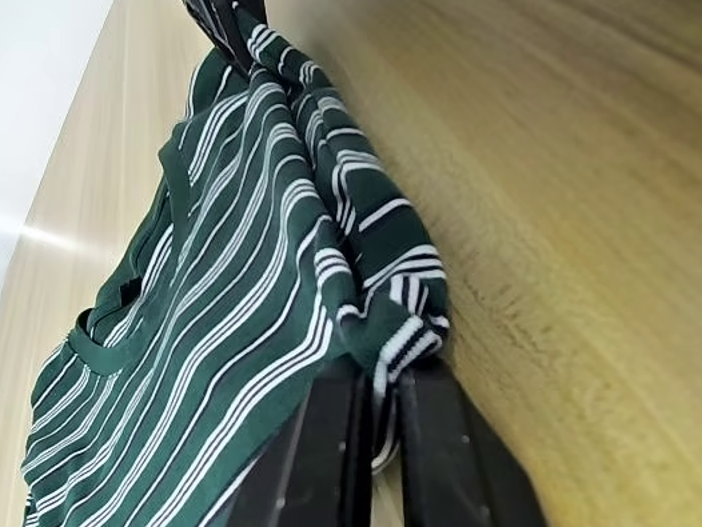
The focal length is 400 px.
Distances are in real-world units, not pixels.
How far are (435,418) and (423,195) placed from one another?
69 mm

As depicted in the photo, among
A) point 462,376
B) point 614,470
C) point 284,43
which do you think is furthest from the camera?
point 284,43

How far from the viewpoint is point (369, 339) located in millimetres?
90

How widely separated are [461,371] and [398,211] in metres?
0.046

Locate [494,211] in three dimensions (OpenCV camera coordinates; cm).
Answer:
(3.8, -1.3, 10.6)

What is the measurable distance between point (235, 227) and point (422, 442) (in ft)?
0.449

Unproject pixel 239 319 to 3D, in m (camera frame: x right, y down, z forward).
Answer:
(-0.041, 0.021, 0.150)

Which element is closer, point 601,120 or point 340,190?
point 601,120

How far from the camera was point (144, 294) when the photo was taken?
250 mm

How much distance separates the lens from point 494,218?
10.5 centimetres

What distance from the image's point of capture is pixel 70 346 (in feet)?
0.992

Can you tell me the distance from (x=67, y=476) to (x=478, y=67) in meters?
0.307

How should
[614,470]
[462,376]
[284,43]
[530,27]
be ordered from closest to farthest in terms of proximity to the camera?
[614,470] < [462,376] < [530,27] < [284,43]

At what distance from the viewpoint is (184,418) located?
0.158 m

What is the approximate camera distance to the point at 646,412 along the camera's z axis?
68 mm

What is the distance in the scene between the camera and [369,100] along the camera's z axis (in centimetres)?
16.2

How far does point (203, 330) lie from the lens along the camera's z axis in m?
0.166

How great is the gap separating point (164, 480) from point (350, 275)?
0.123 m

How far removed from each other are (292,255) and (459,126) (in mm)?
65

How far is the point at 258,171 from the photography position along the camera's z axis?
0.181 meters

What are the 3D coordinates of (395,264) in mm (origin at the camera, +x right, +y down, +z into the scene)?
(11, 0, 102)

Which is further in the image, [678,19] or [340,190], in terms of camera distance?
[340,190]

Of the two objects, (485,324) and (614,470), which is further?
(485,324)
